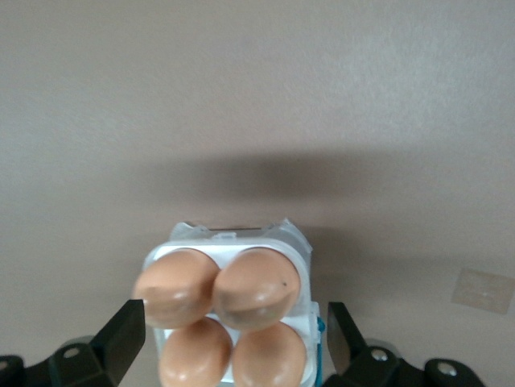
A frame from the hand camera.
Compute the displacement from the fingertips to the egg at (174, 286) in the end-effector frame.
Answer: Left by 3.3 cm; up by 1.4 cm; back by 0.4 cm.
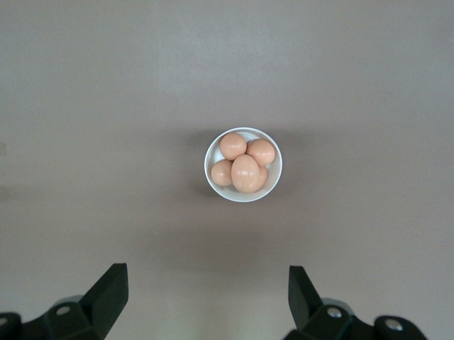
Compute the displacement from the fingertips to the egg at (232, 145) in the end-effector frame.
Answer: Right by 1.8 cm; up by 6.9 cm; forward by 25.3 cm.
